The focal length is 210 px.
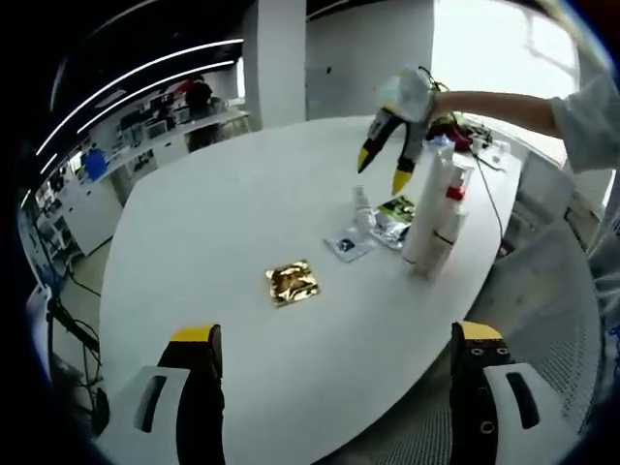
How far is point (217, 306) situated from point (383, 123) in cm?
37.3

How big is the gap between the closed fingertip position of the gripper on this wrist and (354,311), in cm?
12.6

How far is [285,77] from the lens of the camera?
2041 mm

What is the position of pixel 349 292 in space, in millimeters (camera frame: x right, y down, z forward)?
(25, 69, 262)

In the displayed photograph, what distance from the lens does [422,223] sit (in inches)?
8.36

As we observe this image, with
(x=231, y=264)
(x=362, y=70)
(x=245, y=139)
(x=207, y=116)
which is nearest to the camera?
(x=231, y=264)

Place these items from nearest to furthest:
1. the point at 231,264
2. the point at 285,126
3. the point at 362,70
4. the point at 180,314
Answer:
the point at 180,314 → the point at 231,264 → the point at 285,126 → the point at 362,70

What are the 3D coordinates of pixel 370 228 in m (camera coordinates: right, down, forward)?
(0.070, -0.019, 0.352)

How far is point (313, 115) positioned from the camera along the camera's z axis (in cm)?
306.4

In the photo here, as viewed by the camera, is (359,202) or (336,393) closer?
(336,393)

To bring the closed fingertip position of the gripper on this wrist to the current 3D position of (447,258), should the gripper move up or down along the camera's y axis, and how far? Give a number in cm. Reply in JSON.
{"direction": "up", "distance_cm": 2.6}

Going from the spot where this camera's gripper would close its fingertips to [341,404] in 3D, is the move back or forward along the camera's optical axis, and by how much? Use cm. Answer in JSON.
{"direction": "forward", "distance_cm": 3.3}

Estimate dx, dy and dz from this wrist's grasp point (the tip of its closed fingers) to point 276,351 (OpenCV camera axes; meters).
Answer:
(-0.058, 0.075, 0.077)

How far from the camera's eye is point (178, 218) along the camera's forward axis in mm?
383

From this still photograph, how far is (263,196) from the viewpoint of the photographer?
1.427ft

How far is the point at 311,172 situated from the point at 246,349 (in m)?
0.44

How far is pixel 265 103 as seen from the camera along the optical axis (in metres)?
2.15

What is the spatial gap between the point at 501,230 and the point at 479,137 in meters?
0.87

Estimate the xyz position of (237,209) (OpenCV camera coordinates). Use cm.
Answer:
(-19.5, -6.2, 39.9)

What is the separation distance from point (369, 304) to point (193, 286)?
0.26 metres

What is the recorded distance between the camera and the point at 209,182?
50.8 centimetres

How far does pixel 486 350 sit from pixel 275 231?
1.106 feet

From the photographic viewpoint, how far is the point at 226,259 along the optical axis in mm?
300

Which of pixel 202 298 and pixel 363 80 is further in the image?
pixel 363 80

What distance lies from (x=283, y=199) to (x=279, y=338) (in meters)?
0.29

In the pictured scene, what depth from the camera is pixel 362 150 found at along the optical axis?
0.33 m

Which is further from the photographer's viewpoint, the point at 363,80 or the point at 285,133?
the point at 363,80
